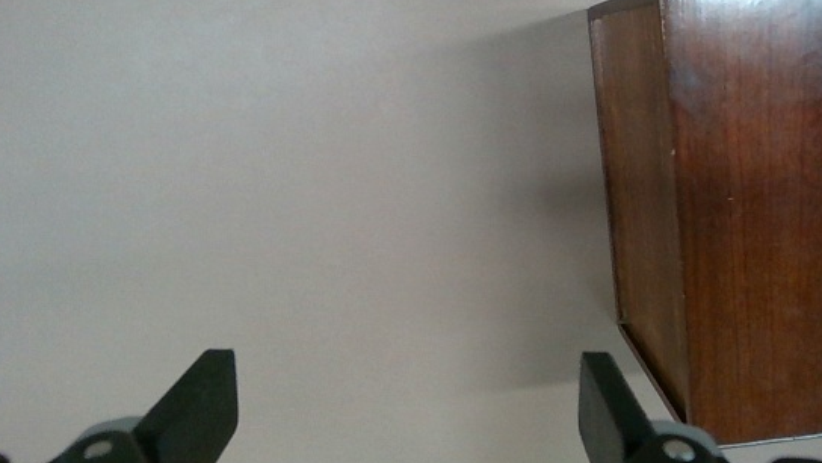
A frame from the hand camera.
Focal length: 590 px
approach-axis distance from the jaw tips to the block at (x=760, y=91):
236 mm.
wrist image vertical delta from the tool axis to the block:
Up: 90 mm.
the block left-right offset from the gripper axis:
Right: 222 mm.
